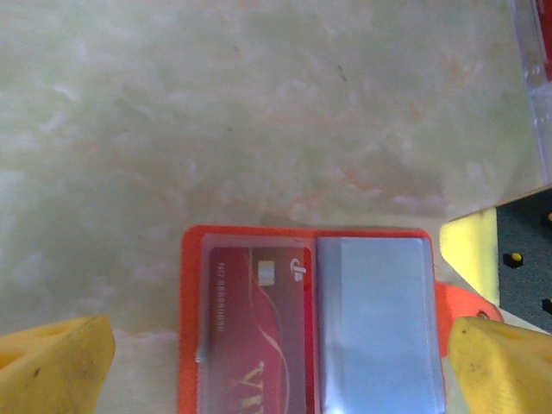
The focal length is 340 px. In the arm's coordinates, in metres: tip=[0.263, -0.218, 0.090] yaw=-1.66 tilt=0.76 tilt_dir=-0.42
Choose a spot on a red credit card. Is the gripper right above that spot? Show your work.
Red credit card: pixel (254, 374)
Where the gripper would land: (241, 298)
Offset right in the image ≈ 0.007 m
Offset up in the image ≈ -0.032 m
Image right, in the arm's axes = (cos(yaw), sin(yaw)) = (cos(-1.66), sin(-1.66)) = (-0.089, -0.996)
Image up, in the arm's axes = (-sin(yaw), cos(yaw)) = (0.996, -0.089)
Move = offset right × image right + offset up × image up = 0.007 × (-0.089, -0.996) + (-0.032) × (0.996, -0.089) = (-0.032, -0.004) m
New position = tip + move = (0.263, -0.218) + (-0.032, -0.004) = (0.231, -0.222) m
Length of the move = √((-0.032)² + (-0.004)²) = 0.032 m
Lined up (within 0.02 m)? 0.032 ≥ 0.02, so no
